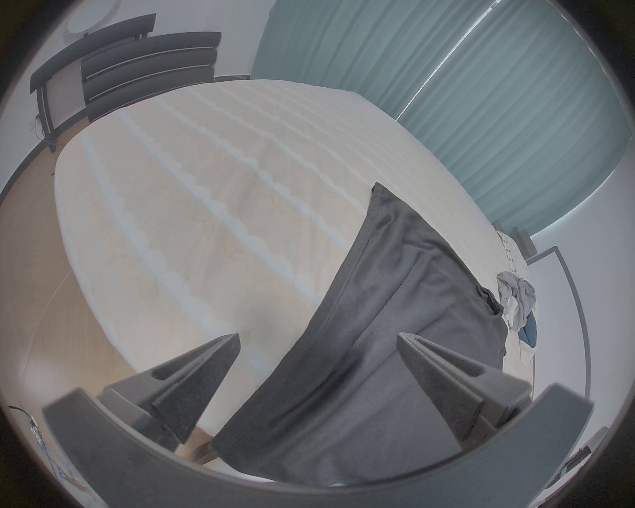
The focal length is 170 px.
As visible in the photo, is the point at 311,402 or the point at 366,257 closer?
the point at 311,402

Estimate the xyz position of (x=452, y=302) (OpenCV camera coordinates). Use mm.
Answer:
(231, 83, 238)

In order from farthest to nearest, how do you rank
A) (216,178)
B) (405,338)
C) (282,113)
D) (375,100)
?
(375,100)
(282,113)
(216,178)
(405,338)

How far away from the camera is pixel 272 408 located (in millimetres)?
99

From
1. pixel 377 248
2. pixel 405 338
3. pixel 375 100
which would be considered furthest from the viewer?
pixel 375 100

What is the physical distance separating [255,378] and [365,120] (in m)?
0.76

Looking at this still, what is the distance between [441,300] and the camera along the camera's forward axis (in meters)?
0.23

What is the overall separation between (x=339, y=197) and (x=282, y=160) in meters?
0.10

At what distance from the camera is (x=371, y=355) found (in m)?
0.14

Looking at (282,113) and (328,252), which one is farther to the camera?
(282,113)

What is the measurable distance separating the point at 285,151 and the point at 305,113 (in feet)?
0.72

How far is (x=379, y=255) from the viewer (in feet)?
0.67

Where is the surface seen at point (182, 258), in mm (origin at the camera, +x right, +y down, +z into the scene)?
(-113, 4, 122)

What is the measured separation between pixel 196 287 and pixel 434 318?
287 millimetres

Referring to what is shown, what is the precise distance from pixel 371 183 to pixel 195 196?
28.2 centimetres

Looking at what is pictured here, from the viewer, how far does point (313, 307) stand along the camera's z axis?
6.08 inches

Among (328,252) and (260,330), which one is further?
(328,252)

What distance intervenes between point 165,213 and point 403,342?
0.705 feet

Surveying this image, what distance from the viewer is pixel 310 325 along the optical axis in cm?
14.3

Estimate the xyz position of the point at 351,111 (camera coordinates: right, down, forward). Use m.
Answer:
(0.131, -0.541, 0.529)

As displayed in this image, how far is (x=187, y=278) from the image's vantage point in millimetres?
118

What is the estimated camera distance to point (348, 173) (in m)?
0.28

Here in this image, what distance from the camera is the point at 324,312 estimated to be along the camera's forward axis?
15.0 cm
